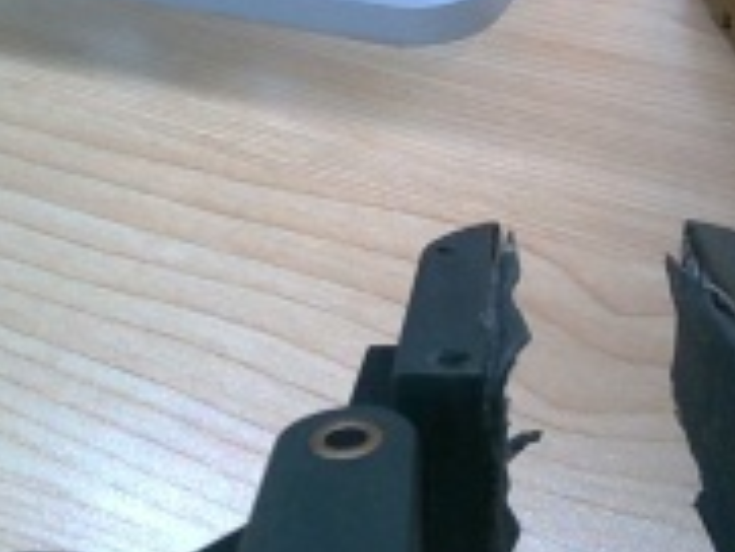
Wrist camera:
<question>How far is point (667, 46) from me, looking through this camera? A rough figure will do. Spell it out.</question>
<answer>twenty-three centimetres</answer>
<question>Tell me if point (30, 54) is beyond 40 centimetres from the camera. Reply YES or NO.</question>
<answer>NO</answer>
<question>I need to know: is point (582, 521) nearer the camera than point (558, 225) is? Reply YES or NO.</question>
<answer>YES</answer>
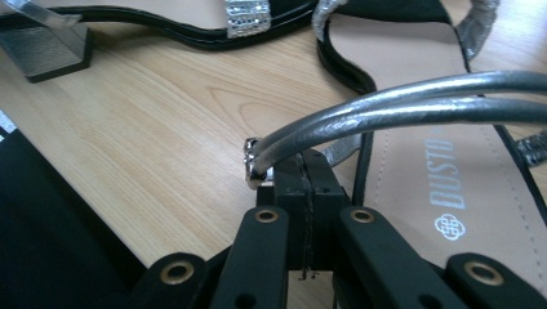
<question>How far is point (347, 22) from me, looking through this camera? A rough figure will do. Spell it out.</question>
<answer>nineteen centimetres</answer>
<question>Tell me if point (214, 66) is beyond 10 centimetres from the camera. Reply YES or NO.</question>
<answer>YES</answer>
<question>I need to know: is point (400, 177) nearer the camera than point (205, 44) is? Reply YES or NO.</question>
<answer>YES</answer>
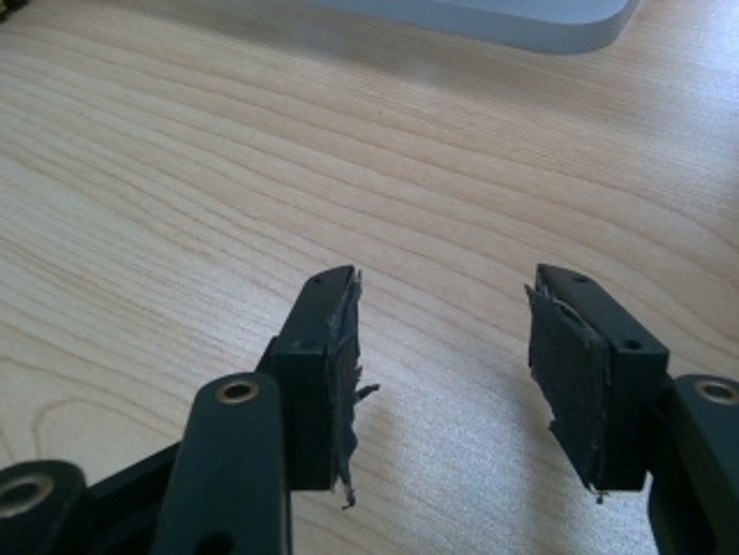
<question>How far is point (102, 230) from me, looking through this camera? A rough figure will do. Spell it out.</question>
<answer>seventeen centimetres</answer>
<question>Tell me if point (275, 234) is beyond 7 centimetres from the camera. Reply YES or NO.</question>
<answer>YES</answer>
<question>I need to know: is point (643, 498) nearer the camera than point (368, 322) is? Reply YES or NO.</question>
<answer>YES</answer>
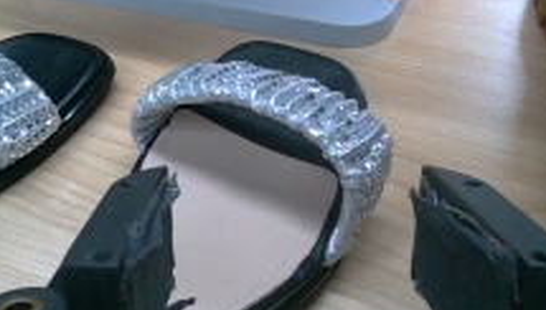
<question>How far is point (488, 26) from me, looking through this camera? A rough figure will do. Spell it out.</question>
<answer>twenty-seven centimetres</answer>
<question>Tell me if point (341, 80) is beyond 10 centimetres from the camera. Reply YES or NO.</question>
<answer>YES</answer>
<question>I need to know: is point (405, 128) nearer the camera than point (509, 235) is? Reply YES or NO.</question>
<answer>NO</answer>
